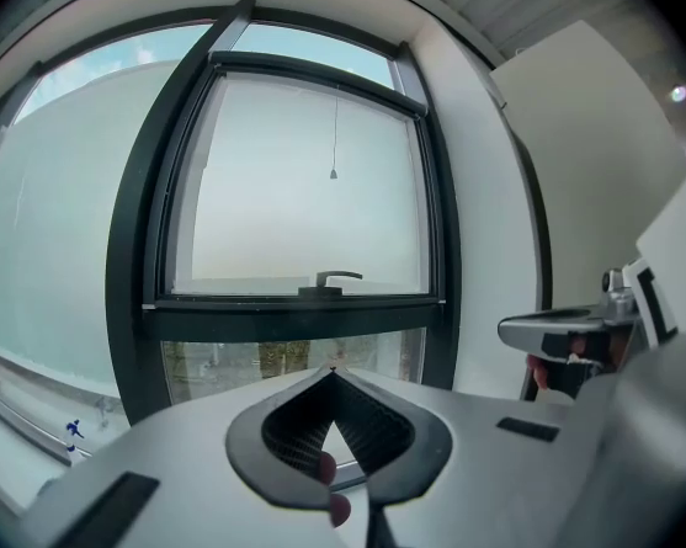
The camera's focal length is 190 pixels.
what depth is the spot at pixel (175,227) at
353 millimeters
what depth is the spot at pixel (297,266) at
495 millimeters
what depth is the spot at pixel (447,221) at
601 millimeters
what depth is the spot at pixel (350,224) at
568 millimeters
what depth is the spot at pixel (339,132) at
581 millimeters
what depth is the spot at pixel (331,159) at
561 millimeters
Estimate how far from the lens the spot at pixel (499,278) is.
464 millimeters
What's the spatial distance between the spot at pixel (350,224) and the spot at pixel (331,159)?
232 millimeters
